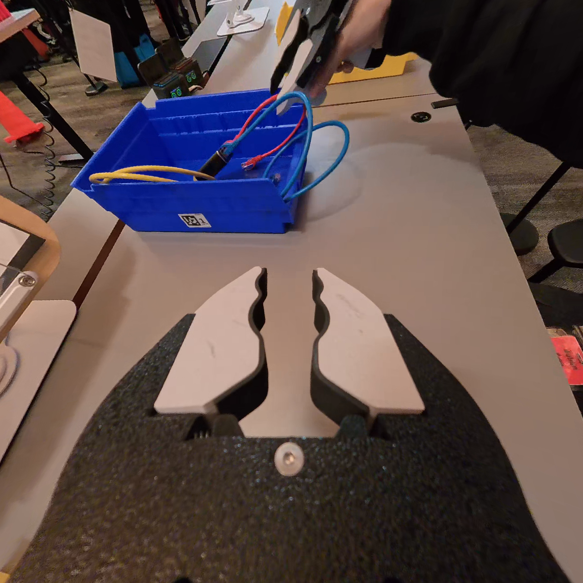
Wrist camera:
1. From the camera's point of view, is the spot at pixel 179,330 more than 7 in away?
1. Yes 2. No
2. No
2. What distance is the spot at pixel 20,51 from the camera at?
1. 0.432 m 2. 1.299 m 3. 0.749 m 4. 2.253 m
2. 1.299 m
